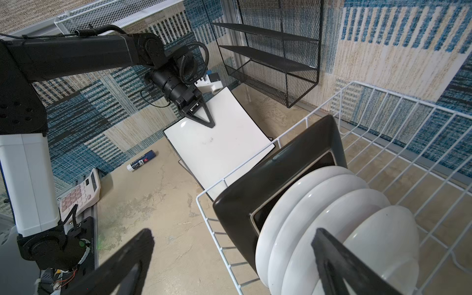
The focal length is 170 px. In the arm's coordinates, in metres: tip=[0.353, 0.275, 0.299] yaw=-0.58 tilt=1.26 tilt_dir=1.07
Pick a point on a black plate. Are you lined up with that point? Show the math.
Black plate: pixel (244, 203)
Where the gripper would land if it went straight down: (264, 284)
Gap right in the image ≈ -0.004 m
Gap up in the image ≈ 0.062 m
Image right, in the arm's axes = (cos(yaw), sin(yaw)) = (cos(-0.58), sin(-0.58)) = (0.836, -0.548)
Image up, in the arm's axes = (-sin(yaw), cos(yaw)) = (0.548, 0.836)
Move = gap right × image right + gap up × image up = -0.004 × (0.836, -0.548) + 0.062 × (0.548, 0.836) = (0.031, 0.054) m
Goal = tip + move = (0.353, 0.275) + (0.031, 0.054) = (0.384, 0.329) m
Length of the move = √(0.031² + 0.054²) = 0.062 m
Lined up (within 0.02 m)? 0.062 ≥ 0.02, so no
